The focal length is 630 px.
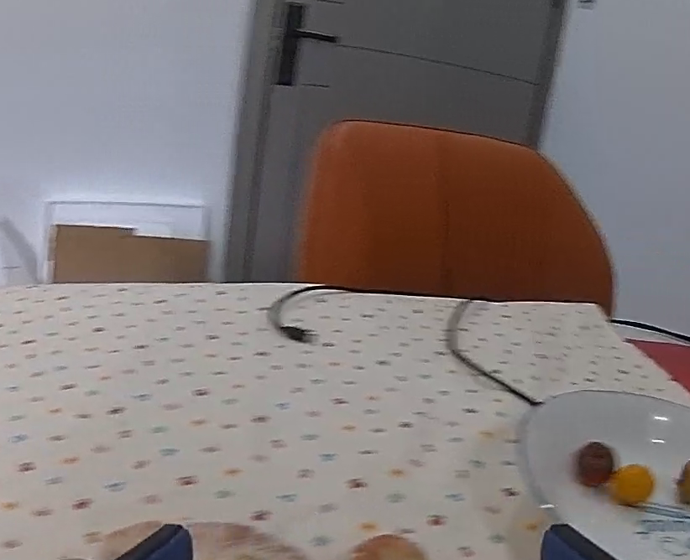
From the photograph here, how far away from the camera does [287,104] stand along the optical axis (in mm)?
1670

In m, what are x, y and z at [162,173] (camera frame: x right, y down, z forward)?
(-0.504, -0.308, 1.676)

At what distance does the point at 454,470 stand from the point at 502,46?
163.6 centimetres

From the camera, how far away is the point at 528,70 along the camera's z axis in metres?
1.746

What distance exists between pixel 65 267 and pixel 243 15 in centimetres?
83.5

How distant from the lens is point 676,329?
1196 millimetres

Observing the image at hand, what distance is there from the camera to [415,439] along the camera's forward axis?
36.3 centimetres

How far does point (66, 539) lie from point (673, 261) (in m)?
1.294

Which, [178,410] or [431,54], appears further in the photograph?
[431,54]

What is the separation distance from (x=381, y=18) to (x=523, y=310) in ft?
4.188

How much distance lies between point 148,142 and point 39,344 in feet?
4.362

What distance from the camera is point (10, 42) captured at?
4.801 feet

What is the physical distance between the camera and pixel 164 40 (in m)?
1.559

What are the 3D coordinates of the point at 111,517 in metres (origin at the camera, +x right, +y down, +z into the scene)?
(-0.113, 0.109, 0.266)

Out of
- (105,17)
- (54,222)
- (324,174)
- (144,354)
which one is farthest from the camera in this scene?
(54,222)

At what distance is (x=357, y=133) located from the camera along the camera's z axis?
0.705 metres

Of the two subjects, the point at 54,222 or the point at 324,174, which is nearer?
the point at 324,174

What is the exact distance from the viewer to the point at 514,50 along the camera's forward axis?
172.0 cm

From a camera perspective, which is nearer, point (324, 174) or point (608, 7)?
point (324, 174)

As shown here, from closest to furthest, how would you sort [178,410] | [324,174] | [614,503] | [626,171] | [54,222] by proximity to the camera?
[614,503] < [178,410] < [324,174] < [626,171] < [54,222]

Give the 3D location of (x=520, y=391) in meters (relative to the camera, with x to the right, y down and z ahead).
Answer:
(0.126, 0.079, 0.432)

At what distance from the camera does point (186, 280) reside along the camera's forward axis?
1.702m

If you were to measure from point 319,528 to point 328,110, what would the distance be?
1.533 metres
